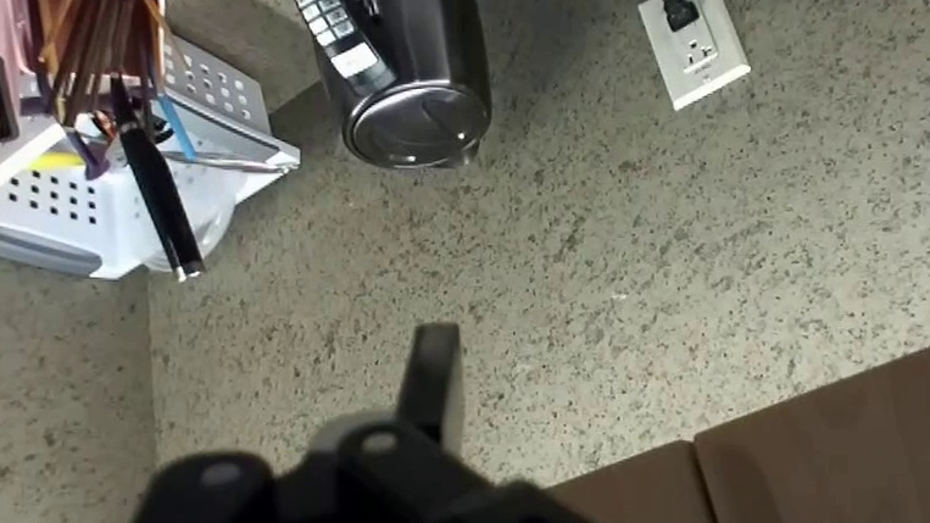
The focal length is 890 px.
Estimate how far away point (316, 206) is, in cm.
95.1
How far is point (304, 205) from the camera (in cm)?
96.2
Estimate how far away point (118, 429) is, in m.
0.96
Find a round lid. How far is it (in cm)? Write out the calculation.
Position in the image: (419, 127)
Opposite edges: (349, 126), (488, 126)
Size in the image = 488 - 349 = 139 px
Actual size ≈ 11.1 cm
Distance from the camera = focal length * actual size / size in the image = 890 * 11.1 / 139 = 71.1 cm
